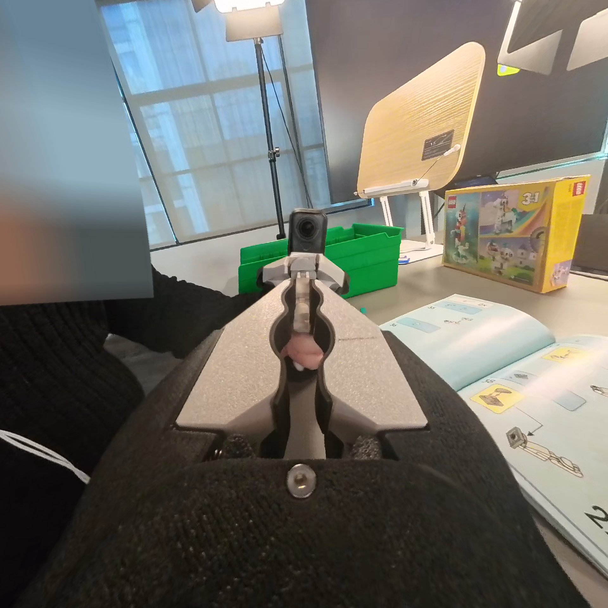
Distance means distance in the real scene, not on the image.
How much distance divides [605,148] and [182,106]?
472.2 centimetres

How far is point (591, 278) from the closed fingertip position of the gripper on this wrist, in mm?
456

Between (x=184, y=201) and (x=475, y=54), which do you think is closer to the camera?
(x=475, y=54)

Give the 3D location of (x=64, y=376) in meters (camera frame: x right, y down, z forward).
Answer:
(-0.191, 0.058, 0.204)

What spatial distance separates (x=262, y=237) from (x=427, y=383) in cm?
298.0

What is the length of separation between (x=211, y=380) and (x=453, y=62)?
0.685m

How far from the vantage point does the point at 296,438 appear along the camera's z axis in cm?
20.8

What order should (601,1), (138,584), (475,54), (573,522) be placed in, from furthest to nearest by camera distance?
(475,54), (601,1), (573,522), (138,584)

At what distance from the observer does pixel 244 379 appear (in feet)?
0.250

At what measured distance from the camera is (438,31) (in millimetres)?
1280

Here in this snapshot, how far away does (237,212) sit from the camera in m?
2.832

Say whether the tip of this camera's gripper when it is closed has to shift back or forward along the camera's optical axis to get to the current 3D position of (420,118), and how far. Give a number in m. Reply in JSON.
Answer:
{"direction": "forward", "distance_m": 0.392}

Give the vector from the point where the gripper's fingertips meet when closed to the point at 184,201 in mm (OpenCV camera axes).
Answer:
(-1281, -1085, 2581)

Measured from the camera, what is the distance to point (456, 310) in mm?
305

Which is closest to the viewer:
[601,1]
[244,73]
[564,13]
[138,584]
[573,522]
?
[138,584]

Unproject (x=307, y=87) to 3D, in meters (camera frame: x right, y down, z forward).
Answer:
(0.036, -2.154, 2.538)

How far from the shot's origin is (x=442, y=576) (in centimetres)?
3.9

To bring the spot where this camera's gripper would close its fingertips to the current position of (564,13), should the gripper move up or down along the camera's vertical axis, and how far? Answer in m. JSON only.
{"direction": "up", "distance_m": 0.363}

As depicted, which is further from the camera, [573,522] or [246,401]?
[573,522]

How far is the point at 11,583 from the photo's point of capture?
131mm

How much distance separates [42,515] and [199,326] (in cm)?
20.3

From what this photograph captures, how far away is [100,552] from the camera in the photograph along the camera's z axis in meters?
0.041

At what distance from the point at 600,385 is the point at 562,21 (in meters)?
0.470

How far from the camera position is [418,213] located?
2.664 m

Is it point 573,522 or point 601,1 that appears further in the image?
point 601,1

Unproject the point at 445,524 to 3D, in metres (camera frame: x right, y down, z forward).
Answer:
(0.025, 0.038, 0.044)

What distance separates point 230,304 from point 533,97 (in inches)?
83.46
